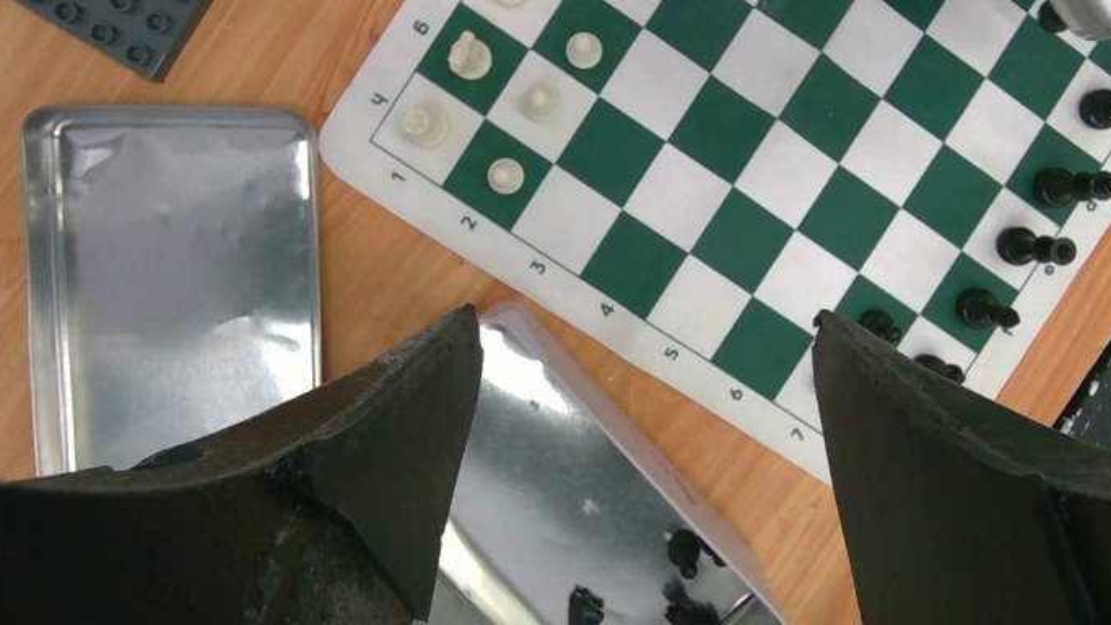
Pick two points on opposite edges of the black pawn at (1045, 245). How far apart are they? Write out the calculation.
Physical size ≈ 3.5 cm
Edge pixels: (997, 245), (1074, 245)
Size in pixels = 1074 − 997 = 77 px
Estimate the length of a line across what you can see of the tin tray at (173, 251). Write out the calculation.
Physical size ≈ 12.3 cm
Edge pixels: (27, 292), (317, 283)
Size in pixels = √((317 − 27)² + (292 − 283)²) = 290 px
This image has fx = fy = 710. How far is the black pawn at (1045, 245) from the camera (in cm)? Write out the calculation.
Depth = focal length × physical size / size in pixels = 710 × 3.5 / 77 = 32.3 cm
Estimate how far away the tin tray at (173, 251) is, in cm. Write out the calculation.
Depth = focal length × physical size / size in pixels = 710 × 12.3 / 290 = 30.1 cm
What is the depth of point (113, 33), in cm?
29.3
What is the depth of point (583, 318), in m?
0.327
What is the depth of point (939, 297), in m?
0.339
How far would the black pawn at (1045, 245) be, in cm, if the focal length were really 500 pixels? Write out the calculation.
Depth = focal length × physical size / size in pixels = 500 × 3.5 / 77 = 22.7 cm
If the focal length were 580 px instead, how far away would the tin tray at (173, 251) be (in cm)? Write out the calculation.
Depth = focal length × physical size / size in pixels = 580 × 12.3 / 290 = 24.6 cm
